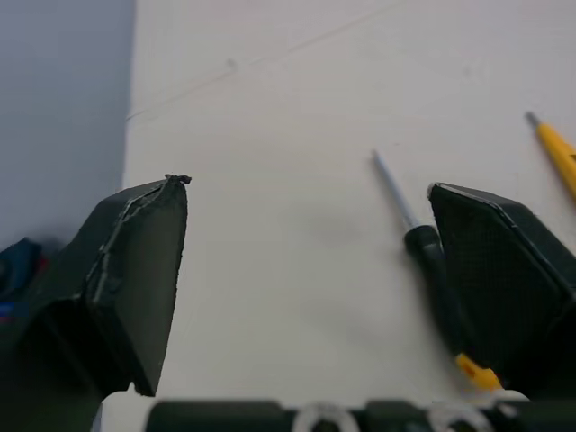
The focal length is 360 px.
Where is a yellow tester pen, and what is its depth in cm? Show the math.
Position in the image: (561, 150)
Edge pixels: (551, 155), (569, 144)
Size in the image = √((569 − 551)² + (155 − 144)²) = 21 px
Physical size ≈ 1.3 cm
Distance = focal length × physical size / size in the image = 360 × 1.3 / 21 = 22.3 cm
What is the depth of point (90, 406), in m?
0.062
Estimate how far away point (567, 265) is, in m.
0.058
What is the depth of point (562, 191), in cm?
20.5
